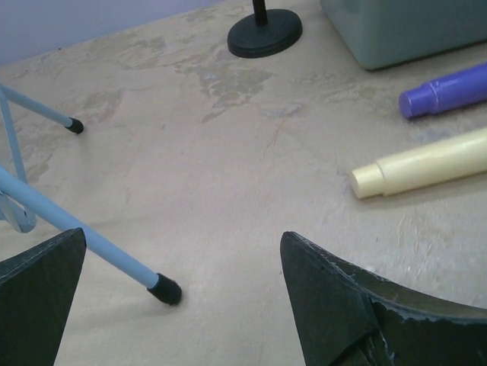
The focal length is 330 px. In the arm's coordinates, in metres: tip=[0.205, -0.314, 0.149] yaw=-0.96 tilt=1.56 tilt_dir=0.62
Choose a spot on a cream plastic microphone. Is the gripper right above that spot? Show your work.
Cream plastic microphone: at (472, 152)
Where the gripper would land: (245, 332)
Offset right in the image ≈ 0.193 m
Offset up in the image ≈ 0.103 m
Image right, in the arm's axes = (cos(yaw), sin(yaw)) = (cos(-0.96), sin(-0.96)) = (0.574, -0.819)
Image up, in the arm's axes = (-sin(yaw), cos(yaw)) = (0.819, 0.574)
Move = offset right × image right + offset up × image up = 0.193 × (0.574, -0.819) + 0.103 × (0.819, 0.574) = (0.195, -0.099) m
Goal = tip + move = (0.205, -0.314) + (0.195, -0.099) = (0.400, -0.413) m
Length of the move = √(0.195² + (-0.099)²) = 0.219 m
Lined up (within 0.02 m)? 0.219 ≥ 0.02, so no
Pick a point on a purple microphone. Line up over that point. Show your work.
Purple microphone: at (468, 87)
Where the gripper would land: (245, 332)
Offset right in the image ≈ 0.225 m
Offset up in the image ≈ 0.177 m
Image right, in the arm's axes = (cos(yaw), sin(yaw)) = (cos(-0.96), sin(-0.96)) = (0.574, -0.819)
Image up, in the arm's axes = (-sin(yaw), cos(yaw)) = (0.819, 0.574)
Move = offset right × image right + offset up × image up = 0.225 × (0.574, -0.819) + 0.177 × (0.819, 0.574) = (0.274, -0.083) m
Goal = tip + move = (0.205, -0.314) + (0.274, -0.083) = (0.479, -0.397) m
Length of the move = √(0.274² + (-0.083)²) = 0.286 m
Lined up already (within 0.02 m)? 0.286 ≥ 0.02, so no
